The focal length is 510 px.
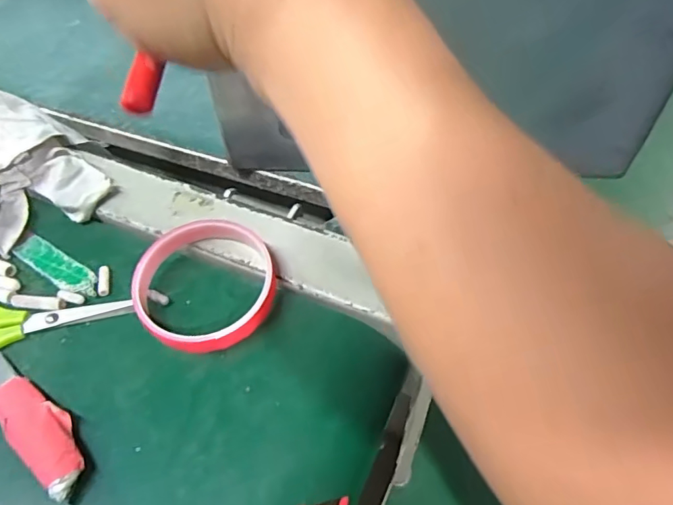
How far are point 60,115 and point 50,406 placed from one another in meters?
0.292

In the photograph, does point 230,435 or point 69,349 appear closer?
point 230,435

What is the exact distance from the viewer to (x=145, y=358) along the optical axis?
30.0 cm

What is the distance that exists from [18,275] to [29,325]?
0.046 metres

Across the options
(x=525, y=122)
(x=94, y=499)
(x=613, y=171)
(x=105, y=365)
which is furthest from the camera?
(x=613, y=171)

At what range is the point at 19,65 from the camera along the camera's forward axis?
0.511 meters

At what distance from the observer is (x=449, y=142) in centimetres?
10.6

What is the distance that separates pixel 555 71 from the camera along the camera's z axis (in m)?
0.322

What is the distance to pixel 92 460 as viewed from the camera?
26.8cm

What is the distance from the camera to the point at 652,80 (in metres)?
0.322

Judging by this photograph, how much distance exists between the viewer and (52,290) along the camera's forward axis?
33.3 cm

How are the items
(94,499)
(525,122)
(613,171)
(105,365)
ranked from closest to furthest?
1. (94,499)
2. (105,365)
3. (525,122)
4. (613,171)

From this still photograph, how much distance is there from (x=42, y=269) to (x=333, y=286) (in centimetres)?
19.6

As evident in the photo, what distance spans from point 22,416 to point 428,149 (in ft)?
0.892

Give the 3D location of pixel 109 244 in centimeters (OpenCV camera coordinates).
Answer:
(-15.7, -0.5, 35.6)

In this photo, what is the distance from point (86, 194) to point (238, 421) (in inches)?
7.96

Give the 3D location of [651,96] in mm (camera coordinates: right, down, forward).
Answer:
(203, -100, 331)

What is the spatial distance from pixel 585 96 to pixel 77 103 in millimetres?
423

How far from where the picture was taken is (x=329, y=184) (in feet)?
0.396

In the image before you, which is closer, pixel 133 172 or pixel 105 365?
pixel 105 365

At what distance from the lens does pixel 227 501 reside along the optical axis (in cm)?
25.2

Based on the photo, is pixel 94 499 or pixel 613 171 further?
pixel 613 171

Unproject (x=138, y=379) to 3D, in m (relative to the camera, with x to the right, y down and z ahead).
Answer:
(-0.113, 0.072, 0.293)
